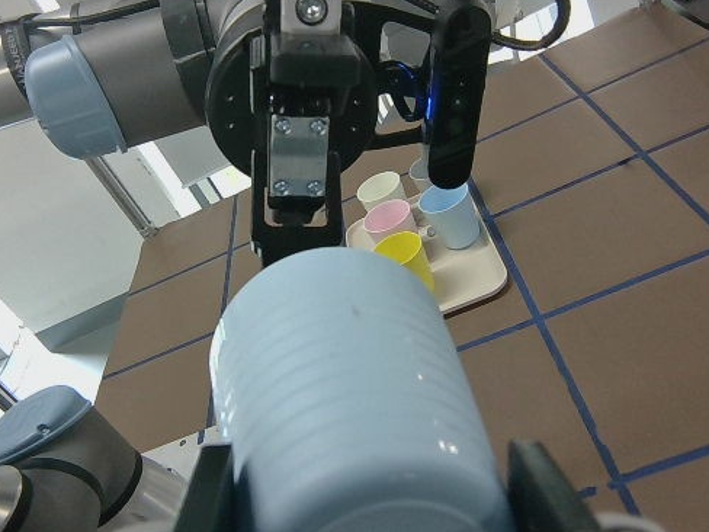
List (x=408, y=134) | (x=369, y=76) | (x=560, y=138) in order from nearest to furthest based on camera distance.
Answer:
(x=369, y=76) < (x=408, y=134) < (x=560, y=138)

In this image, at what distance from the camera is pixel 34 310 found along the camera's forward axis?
9.999ft

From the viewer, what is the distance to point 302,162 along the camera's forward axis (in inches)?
9.57

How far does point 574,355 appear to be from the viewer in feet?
2.593

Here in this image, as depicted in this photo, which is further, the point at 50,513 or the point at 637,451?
the point at 637,451

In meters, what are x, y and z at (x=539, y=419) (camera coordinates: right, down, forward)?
(0.199, 0.165, 0.748)

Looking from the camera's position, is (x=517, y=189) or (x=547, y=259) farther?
(x=517, y=189)

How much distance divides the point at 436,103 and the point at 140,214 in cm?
131.2

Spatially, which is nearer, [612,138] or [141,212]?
[612,138]

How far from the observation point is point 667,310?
2.570ft

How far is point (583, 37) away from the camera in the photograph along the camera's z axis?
4.483 ft

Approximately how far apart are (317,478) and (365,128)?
0.196 meters

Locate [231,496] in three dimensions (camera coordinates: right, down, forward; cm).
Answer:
(-2.6, 4.9, 14.6)

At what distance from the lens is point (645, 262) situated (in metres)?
0.851

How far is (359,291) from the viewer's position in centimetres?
17.6

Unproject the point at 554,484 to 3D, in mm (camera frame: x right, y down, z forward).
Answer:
(39, 43, 136)

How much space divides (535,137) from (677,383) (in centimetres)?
56.9

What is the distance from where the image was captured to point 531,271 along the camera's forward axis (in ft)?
3.030

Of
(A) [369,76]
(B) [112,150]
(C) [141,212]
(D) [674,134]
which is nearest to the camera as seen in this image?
(A) [369,76]

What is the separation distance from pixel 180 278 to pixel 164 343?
0.628 feet

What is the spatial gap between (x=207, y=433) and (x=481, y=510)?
0.867m

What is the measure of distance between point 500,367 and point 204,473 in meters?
0.717

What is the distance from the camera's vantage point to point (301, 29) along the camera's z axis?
0.206 m
